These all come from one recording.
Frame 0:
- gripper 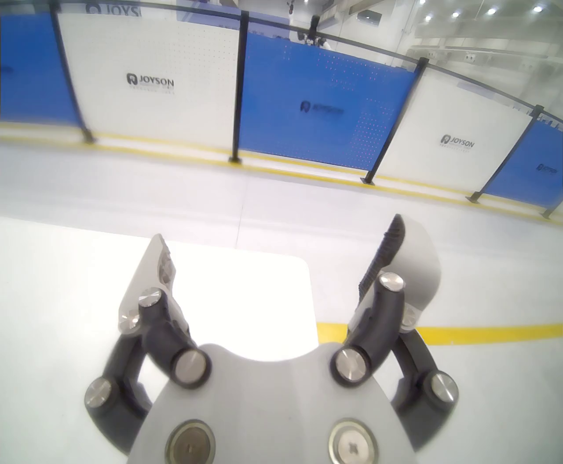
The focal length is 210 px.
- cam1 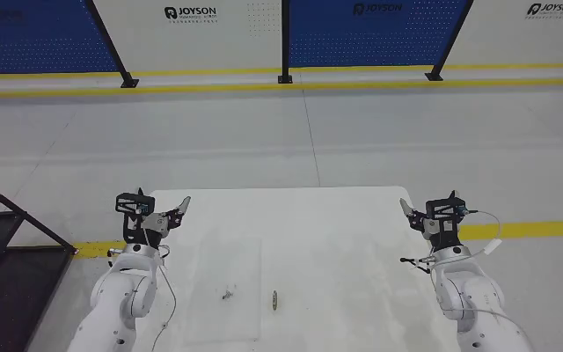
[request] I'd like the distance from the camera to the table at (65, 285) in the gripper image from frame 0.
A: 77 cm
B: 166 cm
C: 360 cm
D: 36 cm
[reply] D
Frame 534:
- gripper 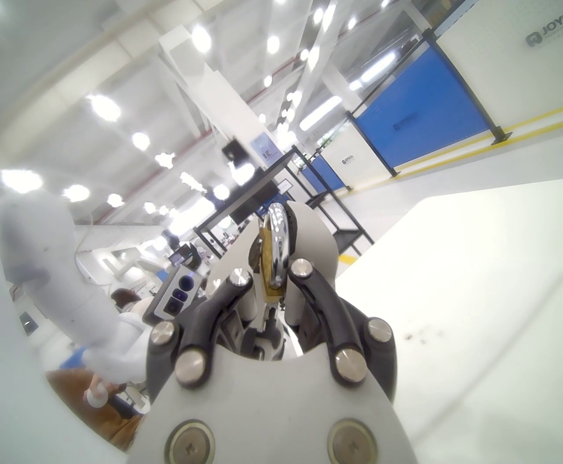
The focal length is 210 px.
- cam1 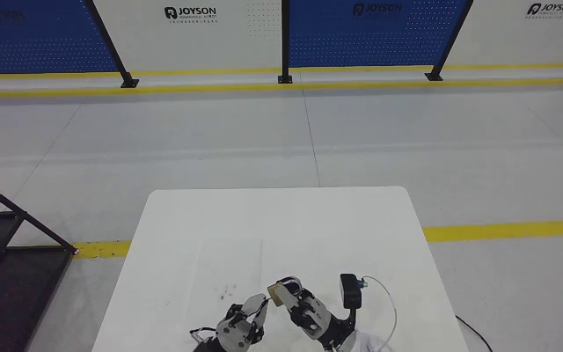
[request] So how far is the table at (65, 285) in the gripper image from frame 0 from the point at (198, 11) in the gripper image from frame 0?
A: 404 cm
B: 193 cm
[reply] B
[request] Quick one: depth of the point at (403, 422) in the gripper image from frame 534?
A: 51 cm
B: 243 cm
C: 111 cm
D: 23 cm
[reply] D
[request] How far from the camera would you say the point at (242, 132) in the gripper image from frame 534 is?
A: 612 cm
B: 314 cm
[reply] B
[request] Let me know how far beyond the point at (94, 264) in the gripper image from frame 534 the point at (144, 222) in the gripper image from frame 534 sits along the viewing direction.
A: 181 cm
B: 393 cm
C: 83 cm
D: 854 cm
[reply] C
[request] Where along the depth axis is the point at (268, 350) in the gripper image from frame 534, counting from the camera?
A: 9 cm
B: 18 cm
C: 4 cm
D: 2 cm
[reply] B
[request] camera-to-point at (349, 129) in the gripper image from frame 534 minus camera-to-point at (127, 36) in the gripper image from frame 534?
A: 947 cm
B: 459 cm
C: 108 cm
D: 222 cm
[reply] C
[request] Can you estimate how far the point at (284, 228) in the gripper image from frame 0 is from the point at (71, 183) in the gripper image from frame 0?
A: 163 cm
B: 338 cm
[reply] A
